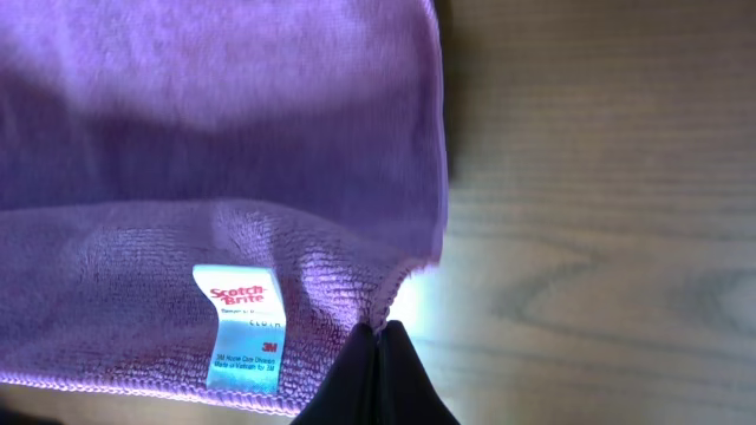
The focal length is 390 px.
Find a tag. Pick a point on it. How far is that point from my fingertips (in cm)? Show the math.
Where the fingertips would meet: at (373, 351), depth ≈ 9.5 cm
Tag: at (242, 291), depth ≈ 12.7 cm
Ahead = object depth − fingertip depth = 12.7 − 9.5 = 3.2 cm
Right of the fingertips ≈ -4.4 cm
Down from the fingertips ≈ -0.8 cm
Distance = √(ahead² + right² + down²) = √(3.2² + (-4.4)² + (-0.8)²) = 5.5 cm
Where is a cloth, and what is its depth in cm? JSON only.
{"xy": [221, 131], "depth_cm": 20.8}
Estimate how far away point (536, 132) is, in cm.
18.5
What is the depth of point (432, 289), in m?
0.23
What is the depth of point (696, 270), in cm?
19.7
